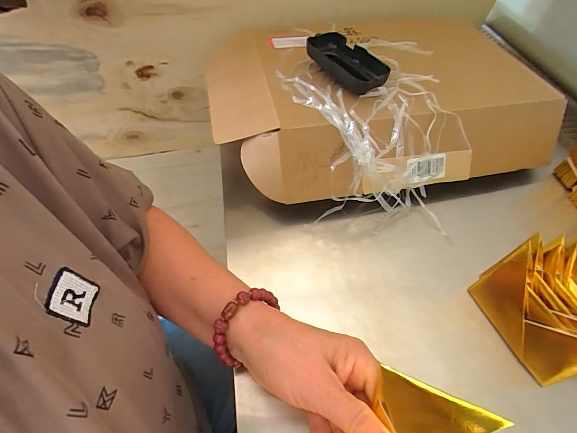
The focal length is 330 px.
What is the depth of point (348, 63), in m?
0.389
